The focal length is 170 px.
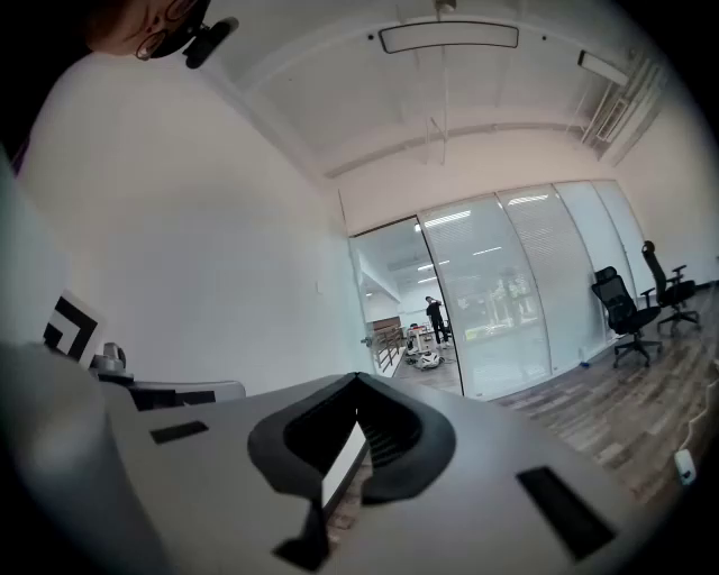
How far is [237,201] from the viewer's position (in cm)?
66.0

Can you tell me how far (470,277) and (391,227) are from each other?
3.813ft

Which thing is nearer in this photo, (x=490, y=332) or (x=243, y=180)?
(x=243, y=180)

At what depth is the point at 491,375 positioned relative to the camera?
149.5 centimetres

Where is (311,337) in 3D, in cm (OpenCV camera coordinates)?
(-28.6, 29.8, 99.9)

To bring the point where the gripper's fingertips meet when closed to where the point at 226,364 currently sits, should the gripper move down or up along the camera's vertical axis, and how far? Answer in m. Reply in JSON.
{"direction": "down", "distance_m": 0.208}

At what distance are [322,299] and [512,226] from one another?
232.3 cm

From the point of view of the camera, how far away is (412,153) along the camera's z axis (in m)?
2.106

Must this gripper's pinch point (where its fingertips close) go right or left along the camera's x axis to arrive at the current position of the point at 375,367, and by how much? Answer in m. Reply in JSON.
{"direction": "right", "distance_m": 0.213}

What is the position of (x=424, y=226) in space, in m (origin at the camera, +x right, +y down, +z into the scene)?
(0.809, -0.774, 1.957)

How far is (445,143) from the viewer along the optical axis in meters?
1.612

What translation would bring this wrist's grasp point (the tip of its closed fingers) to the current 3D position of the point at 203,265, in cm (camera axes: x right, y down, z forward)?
(-53.8, -13.5, 36.8)

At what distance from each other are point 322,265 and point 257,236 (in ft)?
2.133

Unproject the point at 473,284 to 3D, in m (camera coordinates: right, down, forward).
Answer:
(1.287, -0.046, 1.696)

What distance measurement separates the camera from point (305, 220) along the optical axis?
1.255 meters

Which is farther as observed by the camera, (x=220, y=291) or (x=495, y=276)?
(x=495, y=276)

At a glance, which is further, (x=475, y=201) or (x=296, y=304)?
(x=475, y=201)

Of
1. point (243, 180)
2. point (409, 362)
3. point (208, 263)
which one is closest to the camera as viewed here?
point (208, 263)

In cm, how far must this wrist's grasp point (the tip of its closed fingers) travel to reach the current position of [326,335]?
111.5

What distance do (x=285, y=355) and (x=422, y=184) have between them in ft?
8.044

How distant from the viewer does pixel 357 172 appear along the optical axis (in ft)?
7.738

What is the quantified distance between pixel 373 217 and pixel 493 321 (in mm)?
1942

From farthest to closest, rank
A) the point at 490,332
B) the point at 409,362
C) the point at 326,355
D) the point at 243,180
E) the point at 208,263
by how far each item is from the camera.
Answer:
the point at 409,362, the point at 490,332, the point at 326,355, the point at 243,180, the point at 208,263

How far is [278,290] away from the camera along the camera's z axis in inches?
32.74

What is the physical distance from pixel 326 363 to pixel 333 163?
8.210 ft

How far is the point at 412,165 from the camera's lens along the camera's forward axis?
6.827ft

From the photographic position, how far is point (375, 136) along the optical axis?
1.816 m
